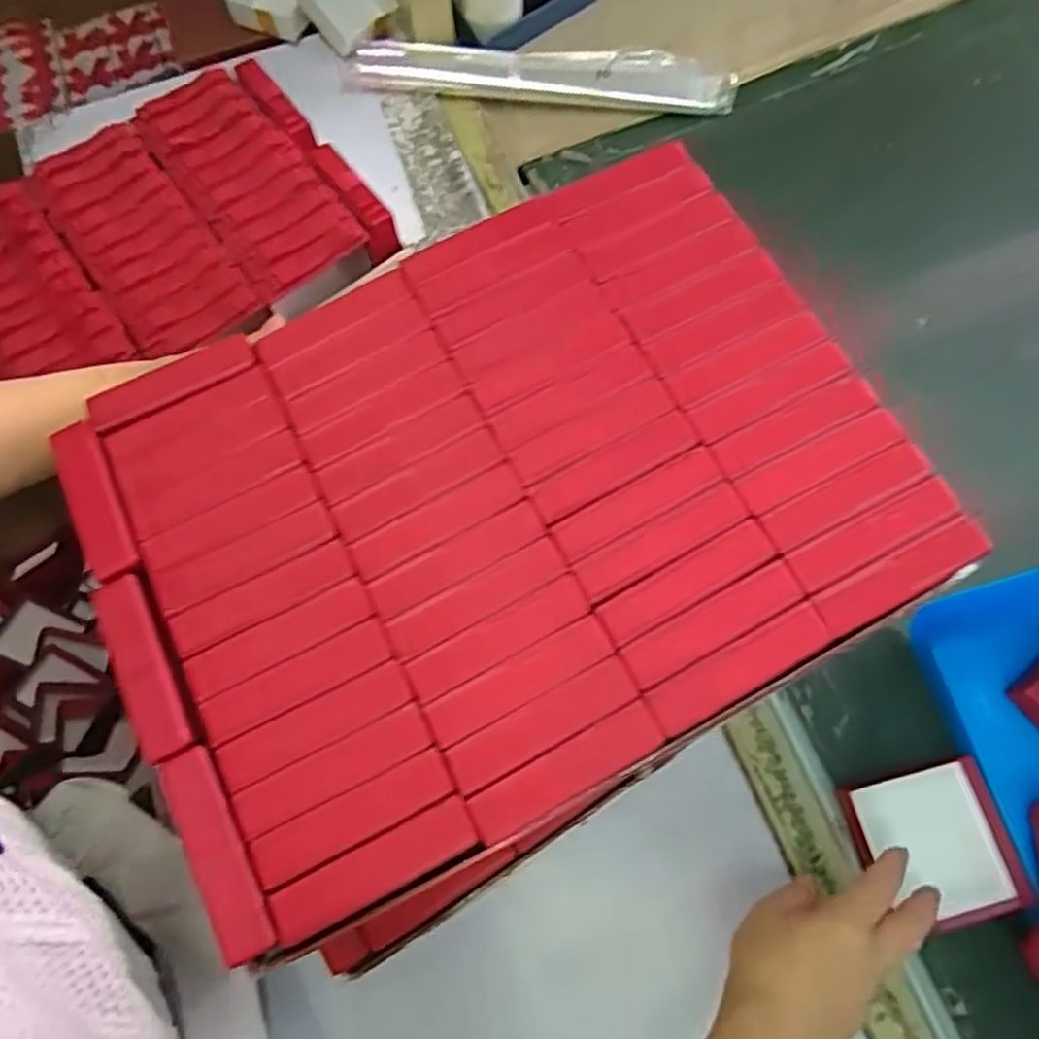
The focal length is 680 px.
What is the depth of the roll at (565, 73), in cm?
66.5
